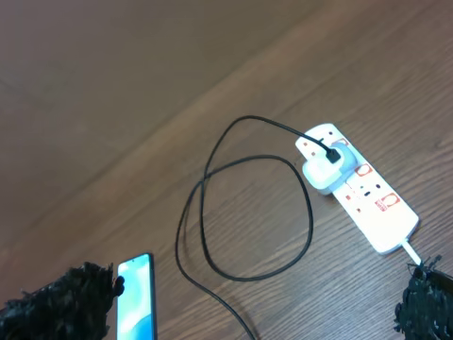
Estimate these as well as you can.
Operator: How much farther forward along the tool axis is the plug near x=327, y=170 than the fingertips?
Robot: 29.2 cm forward.
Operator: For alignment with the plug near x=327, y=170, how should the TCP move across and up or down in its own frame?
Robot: Move the gripper 8.4 cm right and 9.7 cm down.
